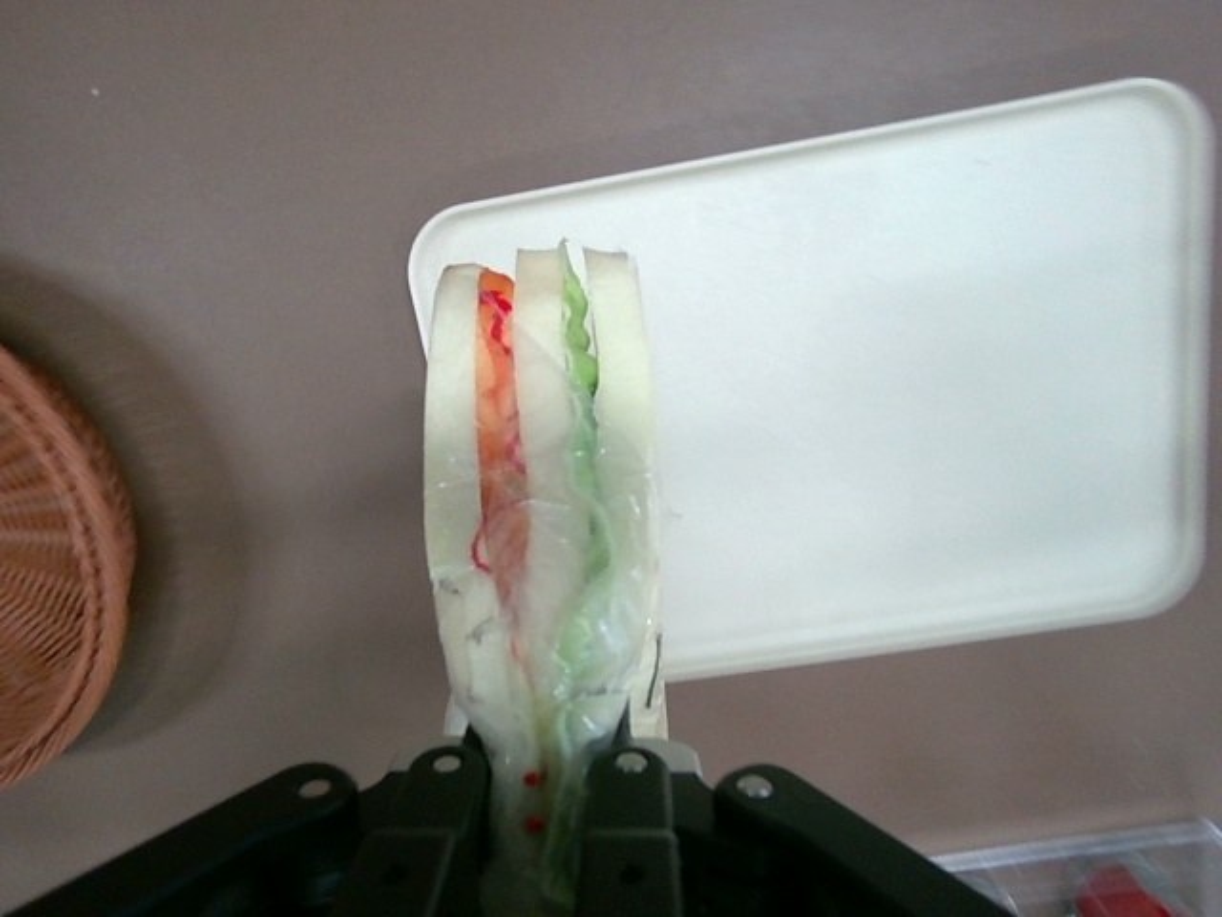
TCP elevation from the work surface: 24.5 centimeters
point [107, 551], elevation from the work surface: 6.1 centimeters
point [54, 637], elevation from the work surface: 1.7 centimeters
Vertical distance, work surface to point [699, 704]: 0.0 centimeters
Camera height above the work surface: 39.0 centimeters
